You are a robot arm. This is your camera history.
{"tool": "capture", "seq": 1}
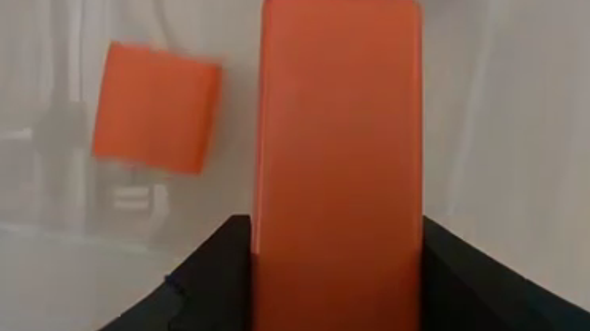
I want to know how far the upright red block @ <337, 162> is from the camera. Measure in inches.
It's 3.5 inches away.
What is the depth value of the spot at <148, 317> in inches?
2.5 inches from the camera.
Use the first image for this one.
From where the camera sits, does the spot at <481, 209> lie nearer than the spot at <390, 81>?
No.
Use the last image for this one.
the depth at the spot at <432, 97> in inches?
7.0 inches or so.
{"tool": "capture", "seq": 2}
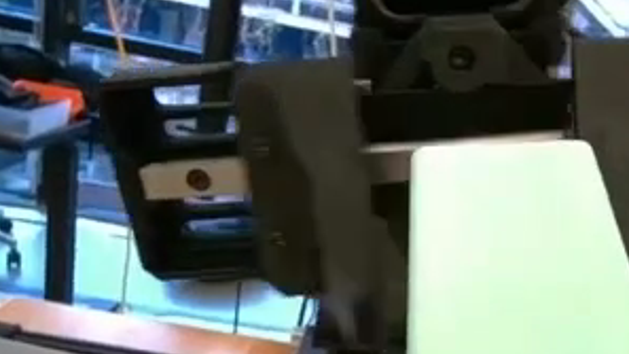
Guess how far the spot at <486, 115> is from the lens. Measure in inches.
6.8 inches from the camera.
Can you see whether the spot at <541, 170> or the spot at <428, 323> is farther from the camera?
The spot at <541, 170> is the more distant one.
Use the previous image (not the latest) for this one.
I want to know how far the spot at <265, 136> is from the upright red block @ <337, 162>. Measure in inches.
0.5 inches or so.
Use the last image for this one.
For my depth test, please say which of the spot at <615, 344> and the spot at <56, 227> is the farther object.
My answer is the spot at <56, 227>.
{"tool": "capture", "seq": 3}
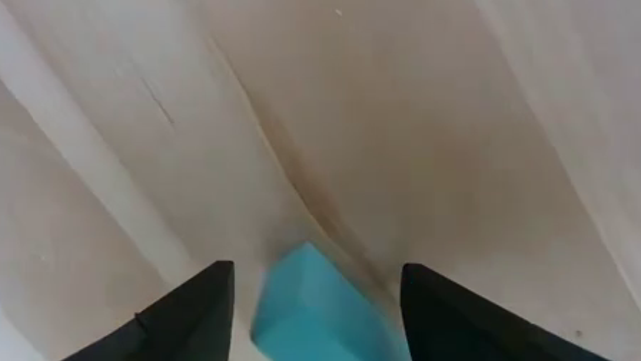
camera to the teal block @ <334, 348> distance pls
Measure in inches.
Around 3.6 inches.
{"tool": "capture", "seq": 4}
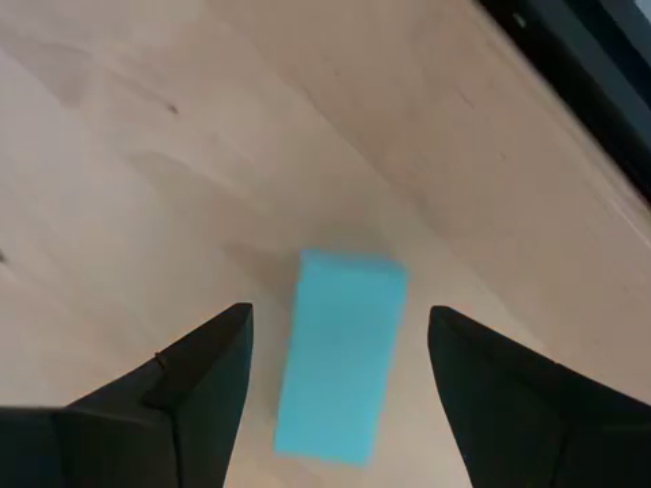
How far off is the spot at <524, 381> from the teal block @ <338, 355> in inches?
approx 2.6 inches
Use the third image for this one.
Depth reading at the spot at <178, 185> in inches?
Roughly 4.3 inches from the viewpoint.
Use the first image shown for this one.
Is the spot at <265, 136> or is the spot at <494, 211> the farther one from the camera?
The spot at <494, 211>.
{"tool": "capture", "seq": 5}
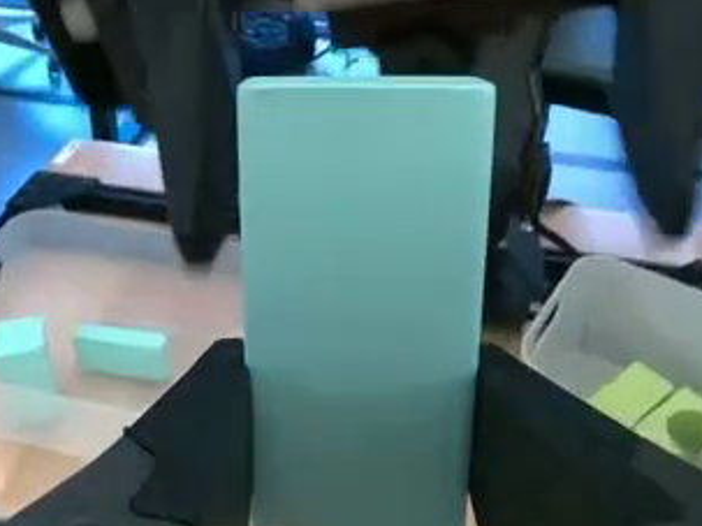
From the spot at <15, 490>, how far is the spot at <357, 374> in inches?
I'd say 15.9 inches.
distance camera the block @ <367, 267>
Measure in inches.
Approximately 3.6 inches.
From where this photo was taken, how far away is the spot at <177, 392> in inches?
It's about 3.3 inches away.
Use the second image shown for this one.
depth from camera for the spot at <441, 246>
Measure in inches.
Estimated at 3.9 inches.
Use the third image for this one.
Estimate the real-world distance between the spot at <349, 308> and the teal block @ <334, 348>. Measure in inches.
I get 0.5 inches.
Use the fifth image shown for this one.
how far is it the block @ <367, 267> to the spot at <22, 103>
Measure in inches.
The distance is about 116.8 inches.
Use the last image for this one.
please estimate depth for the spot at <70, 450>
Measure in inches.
I'd estimate 17.7 inches.
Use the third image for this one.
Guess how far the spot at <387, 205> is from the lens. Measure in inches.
Maybe 4.2 inches.
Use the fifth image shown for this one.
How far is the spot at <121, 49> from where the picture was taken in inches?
The spot at <121, 49> sits about 6.8 inches away.
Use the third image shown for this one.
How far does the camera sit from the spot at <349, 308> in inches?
Around 4.0 inches.
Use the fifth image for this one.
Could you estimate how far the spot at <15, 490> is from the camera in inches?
The camera is 16.7 inches from the spot at <15, 490>.
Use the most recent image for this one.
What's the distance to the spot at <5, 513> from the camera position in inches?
16.2 inches.
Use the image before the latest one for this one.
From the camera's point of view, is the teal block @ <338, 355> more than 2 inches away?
Yes.
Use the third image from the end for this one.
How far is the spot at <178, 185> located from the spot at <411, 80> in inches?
My estimate is 2.3 inches.
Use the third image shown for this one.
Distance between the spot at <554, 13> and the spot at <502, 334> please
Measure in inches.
Looks like 2.5 inches.
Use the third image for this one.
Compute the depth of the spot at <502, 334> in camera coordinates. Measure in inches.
2.8 inches.
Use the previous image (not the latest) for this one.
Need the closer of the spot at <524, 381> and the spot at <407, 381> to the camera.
Pretty sure it's the spot at <524, 381>.
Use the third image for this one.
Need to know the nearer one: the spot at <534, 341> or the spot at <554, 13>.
That would be the spot at <534, 341>.
